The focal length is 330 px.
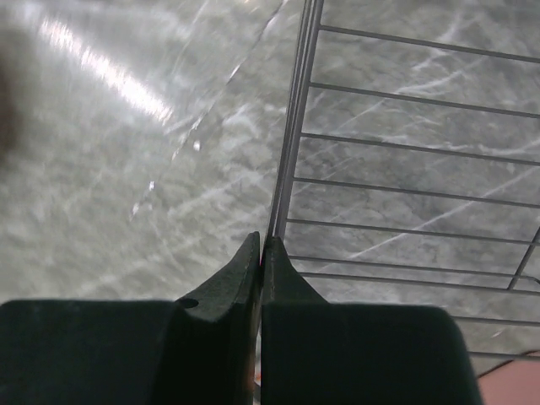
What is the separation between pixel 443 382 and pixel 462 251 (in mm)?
288

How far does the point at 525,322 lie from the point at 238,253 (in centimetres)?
33.7

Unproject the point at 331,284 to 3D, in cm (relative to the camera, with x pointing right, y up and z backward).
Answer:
(4.8, -7.3, -28.8)

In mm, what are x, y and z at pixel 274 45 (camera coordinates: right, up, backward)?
(-1, 96, -206)

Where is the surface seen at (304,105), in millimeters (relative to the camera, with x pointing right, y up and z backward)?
(19, 63, -222)

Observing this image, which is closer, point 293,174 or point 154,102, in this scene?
point 154,102

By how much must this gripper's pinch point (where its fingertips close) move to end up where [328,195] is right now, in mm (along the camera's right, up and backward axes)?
(45, 23, -102)

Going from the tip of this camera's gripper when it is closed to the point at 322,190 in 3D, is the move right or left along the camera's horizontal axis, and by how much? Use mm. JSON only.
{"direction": "right", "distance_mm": 40}

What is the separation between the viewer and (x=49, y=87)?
21.2cm

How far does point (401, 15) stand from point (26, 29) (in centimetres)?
22.6

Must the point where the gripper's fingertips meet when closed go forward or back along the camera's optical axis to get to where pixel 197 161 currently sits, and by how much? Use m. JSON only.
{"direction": "forward", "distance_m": 0.087}

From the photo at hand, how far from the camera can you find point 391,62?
21.2 cm

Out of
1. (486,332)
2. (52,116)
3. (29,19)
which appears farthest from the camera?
(486,332)

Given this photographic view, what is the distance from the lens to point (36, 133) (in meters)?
0.22

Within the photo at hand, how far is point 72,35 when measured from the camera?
20.0 cm

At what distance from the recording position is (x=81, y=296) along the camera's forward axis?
0.29 m

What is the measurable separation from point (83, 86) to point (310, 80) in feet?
0.48

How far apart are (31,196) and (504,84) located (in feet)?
1.13

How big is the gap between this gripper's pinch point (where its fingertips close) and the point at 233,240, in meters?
0.12

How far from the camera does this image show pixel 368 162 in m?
0.24

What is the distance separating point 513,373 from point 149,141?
1.298 ft

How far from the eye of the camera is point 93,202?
0.25 m

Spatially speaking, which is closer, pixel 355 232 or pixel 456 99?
pixel 456 99

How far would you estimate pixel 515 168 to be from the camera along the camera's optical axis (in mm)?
246

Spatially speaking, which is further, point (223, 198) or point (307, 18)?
point (223, 198)

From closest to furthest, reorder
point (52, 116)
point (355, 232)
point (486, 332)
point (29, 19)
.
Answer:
point (29, 19) < point (52, 116) < point (355, 232) < point (486, 332)

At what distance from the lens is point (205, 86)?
8.46 inches
